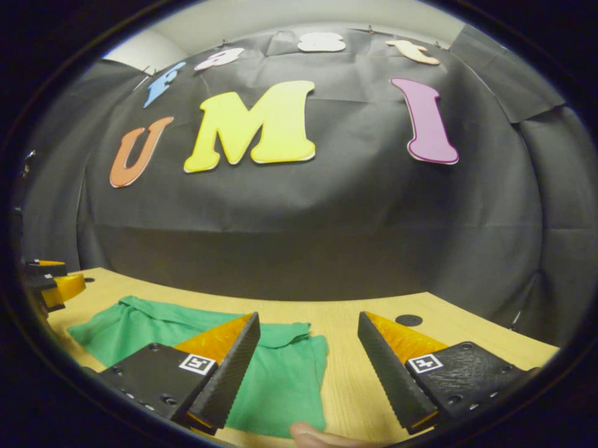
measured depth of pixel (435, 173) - 377 mm
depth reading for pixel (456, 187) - 375 mm
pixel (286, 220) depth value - 409 mm
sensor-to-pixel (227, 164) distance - 435 mm
